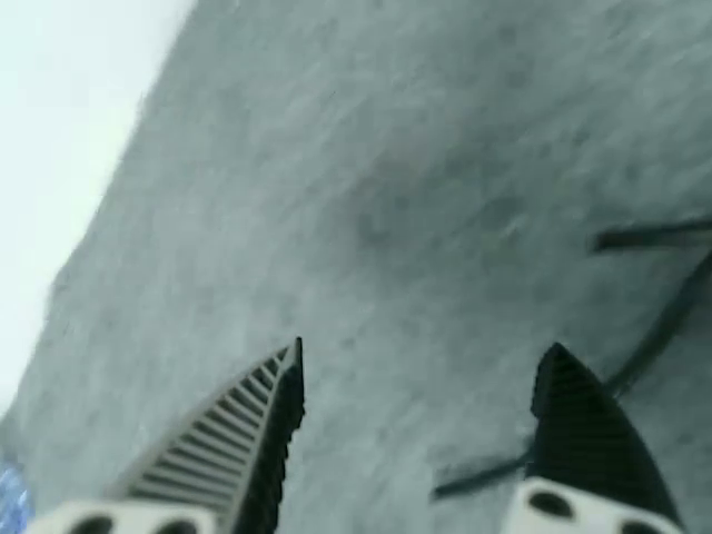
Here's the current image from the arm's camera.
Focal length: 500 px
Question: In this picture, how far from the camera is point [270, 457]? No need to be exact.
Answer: approx. 93 millimeters

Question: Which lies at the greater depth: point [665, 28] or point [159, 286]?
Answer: point [159, 286]

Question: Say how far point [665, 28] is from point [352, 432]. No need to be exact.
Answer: approx. 158 millimeters

